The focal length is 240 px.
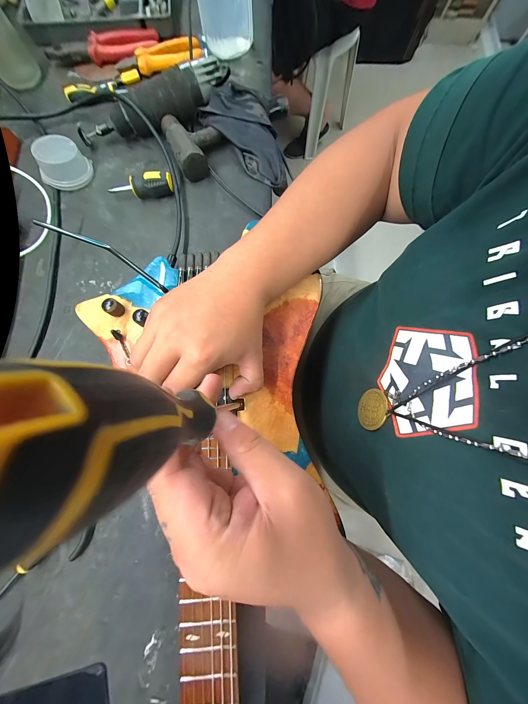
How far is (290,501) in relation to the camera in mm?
129

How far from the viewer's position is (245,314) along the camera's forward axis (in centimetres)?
22.7

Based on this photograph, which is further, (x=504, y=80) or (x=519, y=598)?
(x=504, y=80)

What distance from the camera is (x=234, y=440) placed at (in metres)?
0.143

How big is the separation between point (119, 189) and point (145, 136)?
4.81 inches

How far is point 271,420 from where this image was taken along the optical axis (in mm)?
265

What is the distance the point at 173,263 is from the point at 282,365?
21.3 centimetres

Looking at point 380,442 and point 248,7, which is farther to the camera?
point 248,7

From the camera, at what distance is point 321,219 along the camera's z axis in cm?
24.4

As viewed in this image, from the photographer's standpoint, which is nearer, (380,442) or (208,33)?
(380,442)

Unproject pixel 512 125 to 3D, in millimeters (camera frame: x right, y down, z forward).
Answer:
(183, -167, 175)

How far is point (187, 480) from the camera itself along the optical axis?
0.115 m

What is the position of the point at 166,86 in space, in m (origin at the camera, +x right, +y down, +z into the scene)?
(-0.147, -0.400, 0.358)

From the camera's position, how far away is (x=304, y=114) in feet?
3.847

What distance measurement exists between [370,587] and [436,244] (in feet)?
0.880

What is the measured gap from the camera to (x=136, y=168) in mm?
396

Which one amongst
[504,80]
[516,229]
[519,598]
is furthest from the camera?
[504,80]

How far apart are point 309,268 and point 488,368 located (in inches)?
7.04

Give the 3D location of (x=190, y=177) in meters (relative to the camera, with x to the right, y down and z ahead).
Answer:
(-0.116, -0.275, 0.374)

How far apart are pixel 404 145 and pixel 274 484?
0.332 meters

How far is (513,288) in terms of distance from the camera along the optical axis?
0.498 feet

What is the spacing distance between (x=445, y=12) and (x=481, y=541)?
2.666 metres

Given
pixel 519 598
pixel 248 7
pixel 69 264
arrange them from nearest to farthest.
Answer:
pixel 519 598 → pixel 69 264 → pixel 248 7
